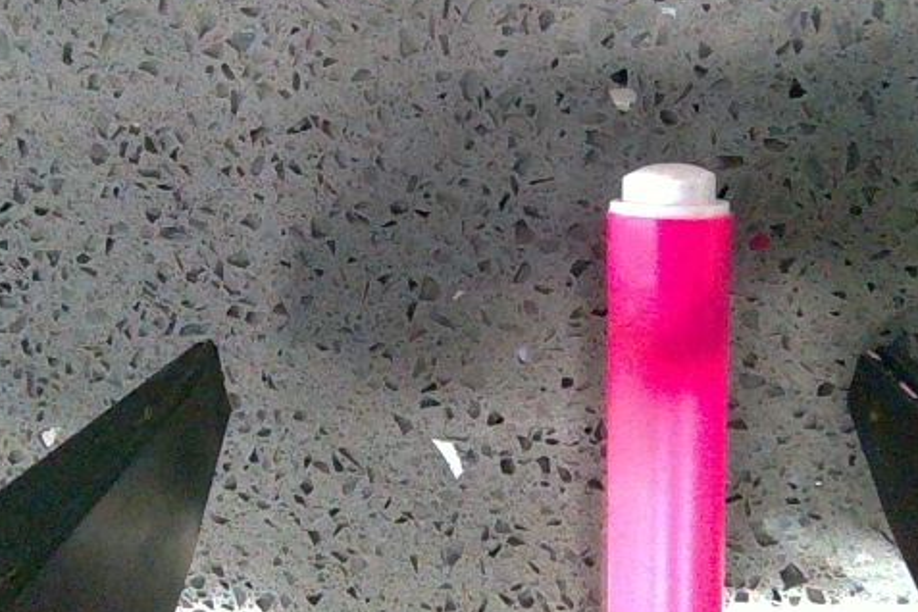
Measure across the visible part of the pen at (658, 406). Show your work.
Actual size ≈ 1.5 cm
Edge pixels: (607, 406), (728, 407)
Apparent size = √((728 - 607)² + (407 - 406)²) = 121 px
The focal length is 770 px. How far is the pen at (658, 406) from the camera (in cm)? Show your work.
Depth = focal length · actual size / apparent size = 770 · 1.5 / 121 = 9.5 cm
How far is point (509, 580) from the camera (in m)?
0.108
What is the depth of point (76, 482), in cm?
7.2
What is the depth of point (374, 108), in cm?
10.6
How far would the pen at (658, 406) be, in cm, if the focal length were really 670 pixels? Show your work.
Depth = focal length · actual size / apparent size = 670 · 1.5 / 121 = 8.3 cm
